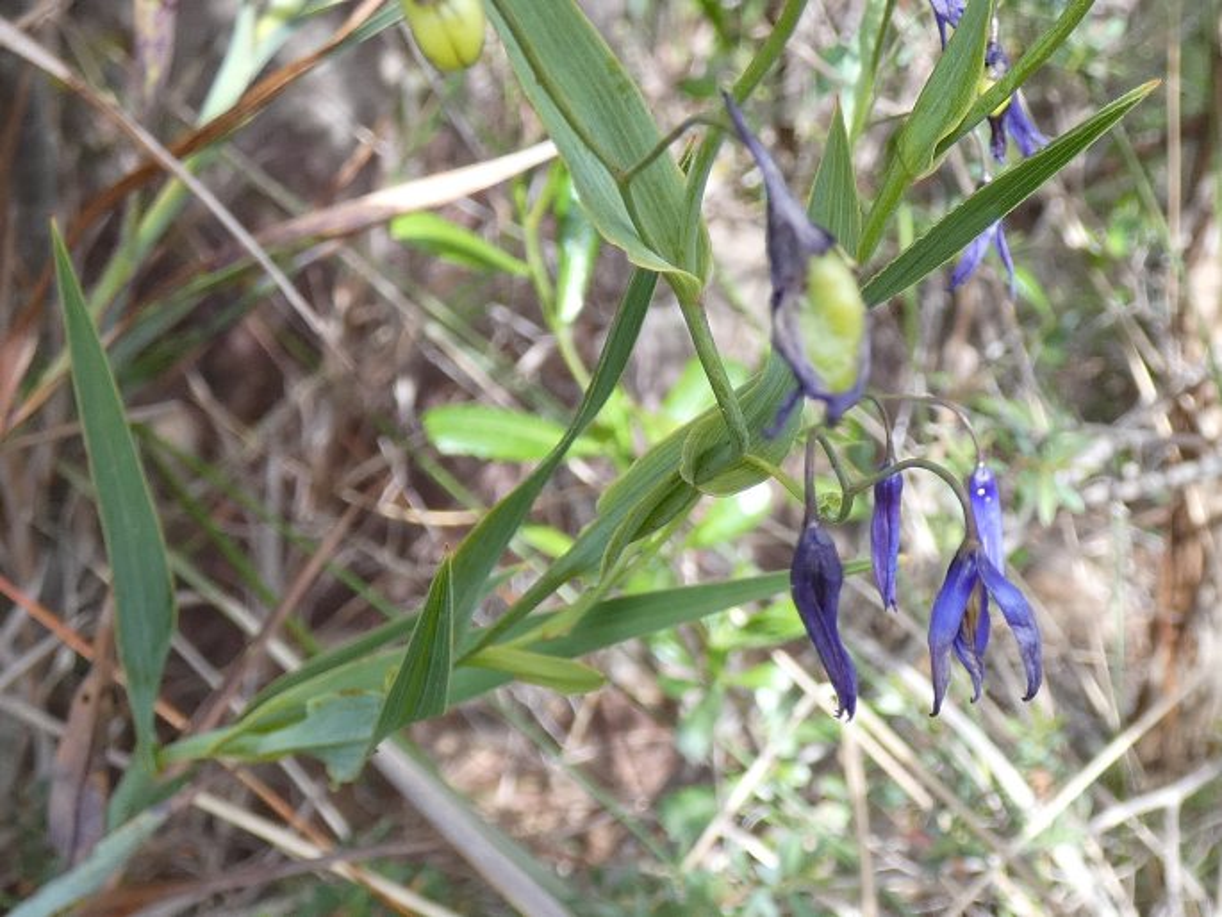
The distance of the yellow-green seed capsule at (832, 322) from the flower bud at (823, 609) is about 4 centimetres.
The overall length of the drooping blue flower at (810, 297) works out to 2 centimetres.
The drooping blue flower at (810, 297) has a depth from the camera of 12 centimetres.
The yellow-green seed capsule at (832, 322) lies at roughly 12 centimetres from the camera.
